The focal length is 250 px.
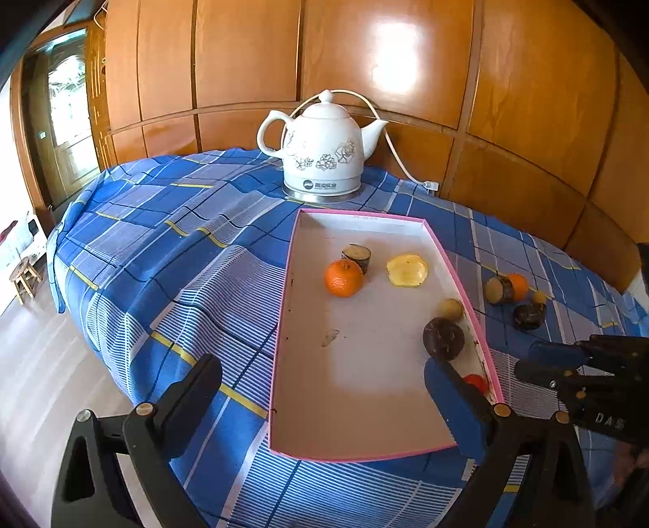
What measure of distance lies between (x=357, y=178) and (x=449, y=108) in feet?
0.907

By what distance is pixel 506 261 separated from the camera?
0.356 m

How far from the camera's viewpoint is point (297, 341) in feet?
0.736

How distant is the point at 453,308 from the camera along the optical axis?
23.9 centimetres

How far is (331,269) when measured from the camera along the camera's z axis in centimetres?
24.9

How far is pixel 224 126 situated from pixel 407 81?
21.09 inches

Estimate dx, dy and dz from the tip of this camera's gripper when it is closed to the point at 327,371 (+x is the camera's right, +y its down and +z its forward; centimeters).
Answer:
(0.4, 4.0, 7.4)

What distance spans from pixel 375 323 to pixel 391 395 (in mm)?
76

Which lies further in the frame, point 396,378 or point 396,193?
point 396,193

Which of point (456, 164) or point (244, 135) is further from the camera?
point (244, 135)

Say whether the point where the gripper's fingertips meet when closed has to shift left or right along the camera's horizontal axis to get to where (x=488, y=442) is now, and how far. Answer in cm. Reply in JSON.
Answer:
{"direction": "right", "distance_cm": 5.2}

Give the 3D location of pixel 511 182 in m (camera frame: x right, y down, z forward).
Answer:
(0.435, -0.233, 0.418)

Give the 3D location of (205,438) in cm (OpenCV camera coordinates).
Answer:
(-9.8, 12.9, 16.1)

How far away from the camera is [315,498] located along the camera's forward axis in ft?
0.459

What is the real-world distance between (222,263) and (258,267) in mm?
44

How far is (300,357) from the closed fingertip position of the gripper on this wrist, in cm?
9.0

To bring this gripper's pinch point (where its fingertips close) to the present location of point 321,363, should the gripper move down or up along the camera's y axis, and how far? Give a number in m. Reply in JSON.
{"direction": "down", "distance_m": 0.035}

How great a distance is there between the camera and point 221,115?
0.585m

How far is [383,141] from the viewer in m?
0.498

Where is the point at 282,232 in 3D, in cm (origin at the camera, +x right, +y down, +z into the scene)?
(-5.8, -7.4, 35.4)

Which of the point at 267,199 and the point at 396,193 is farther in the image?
the point at 396,193

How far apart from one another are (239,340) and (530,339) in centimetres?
35.6

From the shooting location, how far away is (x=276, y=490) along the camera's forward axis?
0.474 ft

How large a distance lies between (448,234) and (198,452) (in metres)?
0.451

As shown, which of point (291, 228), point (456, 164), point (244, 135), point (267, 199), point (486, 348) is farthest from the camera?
point (244, 135)

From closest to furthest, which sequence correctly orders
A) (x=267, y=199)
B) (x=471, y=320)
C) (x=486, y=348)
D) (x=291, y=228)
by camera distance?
(x=486, y=348)
(x=471, y=320)
(x=291, y=228)
(x=267, y=199)

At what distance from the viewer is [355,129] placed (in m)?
0.370
